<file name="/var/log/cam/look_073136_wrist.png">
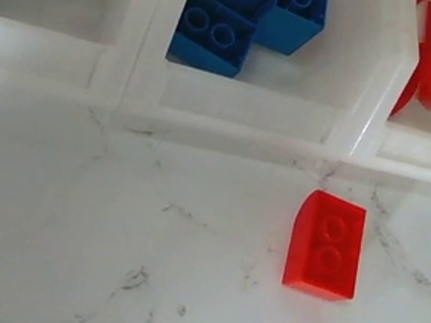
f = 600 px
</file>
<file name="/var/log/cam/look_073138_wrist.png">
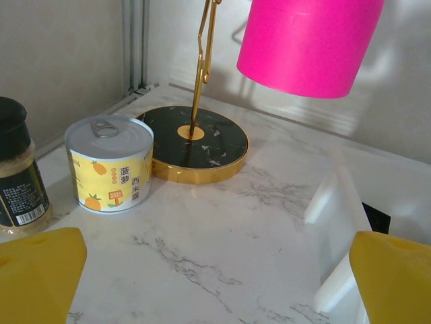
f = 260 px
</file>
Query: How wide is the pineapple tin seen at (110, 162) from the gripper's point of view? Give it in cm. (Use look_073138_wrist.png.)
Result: around 6.9 cm
